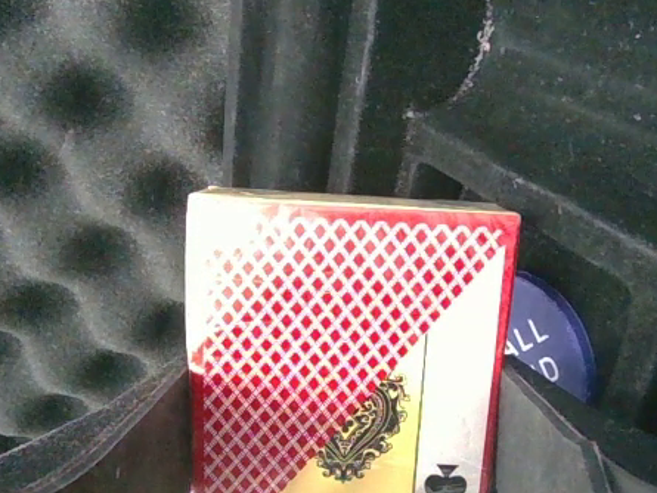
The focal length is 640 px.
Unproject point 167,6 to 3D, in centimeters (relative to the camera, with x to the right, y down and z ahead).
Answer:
(-4.3, -6.4, 17.8)

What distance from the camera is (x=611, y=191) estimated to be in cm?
12.1

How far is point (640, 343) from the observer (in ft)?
0.378

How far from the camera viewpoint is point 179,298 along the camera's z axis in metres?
0.217

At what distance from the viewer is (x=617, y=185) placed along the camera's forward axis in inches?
4.78

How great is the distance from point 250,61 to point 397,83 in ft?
0.116

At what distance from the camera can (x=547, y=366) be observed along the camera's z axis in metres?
0.150

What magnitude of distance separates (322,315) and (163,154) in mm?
93

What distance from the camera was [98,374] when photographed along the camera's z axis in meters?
0.237

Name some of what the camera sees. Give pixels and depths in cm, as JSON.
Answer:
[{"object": "blue chip", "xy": [548, 335], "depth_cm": 14.8}, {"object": "red card box", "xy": [349, 393], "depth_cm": 12.8}]

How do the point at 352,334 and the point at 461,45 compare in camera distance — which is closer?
the point at 352,334

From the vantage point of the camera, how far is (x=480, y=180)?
0.143 meters

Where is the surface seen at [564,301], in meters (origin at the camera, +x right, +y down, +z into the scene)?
(0.055, 0.013, 0.146)

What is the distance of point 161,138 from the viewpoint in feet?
0.633

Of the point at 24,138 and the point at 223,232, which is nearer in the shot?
the point at 223,232

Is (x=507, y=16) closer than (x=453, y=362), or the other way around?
(x=453, y=362)

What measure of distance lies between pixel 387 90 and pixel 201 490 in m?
0.100
